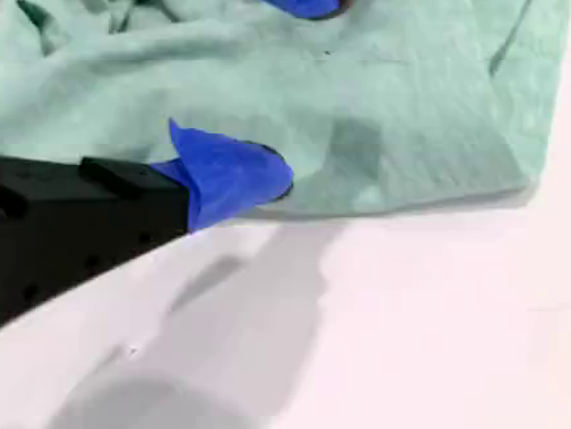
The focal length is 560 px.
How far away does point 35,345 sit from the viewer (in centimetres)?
20.3

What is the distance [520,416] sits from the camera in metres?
0.14

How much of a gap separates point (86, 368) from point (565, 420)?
141 mm

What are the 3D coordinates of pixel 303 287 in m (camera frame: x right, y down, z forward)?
(0.006, 0.025, 0.178)

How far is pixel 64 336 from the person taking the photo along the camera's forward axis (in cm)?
20.1

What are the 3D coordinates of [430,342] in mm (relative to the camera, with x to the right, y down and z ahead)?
(41, 39, 158)

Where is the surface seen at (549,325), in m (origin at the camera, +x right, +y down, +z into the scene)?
(0.071, 0.032, 0.148)

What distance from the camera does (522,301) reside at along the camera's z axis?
15.3cm

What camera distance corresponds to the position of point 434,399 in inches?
5.97

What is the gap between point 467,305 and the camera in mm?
158

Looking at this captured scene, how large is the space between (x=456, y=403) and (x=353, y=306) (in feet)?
0.13

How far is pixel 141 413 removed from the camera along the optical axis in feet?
0.59

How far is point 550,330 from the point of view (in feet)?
0.48

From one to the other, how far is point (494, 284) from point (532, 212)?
27 mm

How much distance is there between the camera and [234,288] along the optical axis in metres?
0.19

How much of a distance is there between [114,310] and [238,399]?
5.6cm

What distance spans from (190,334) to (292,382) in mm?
38
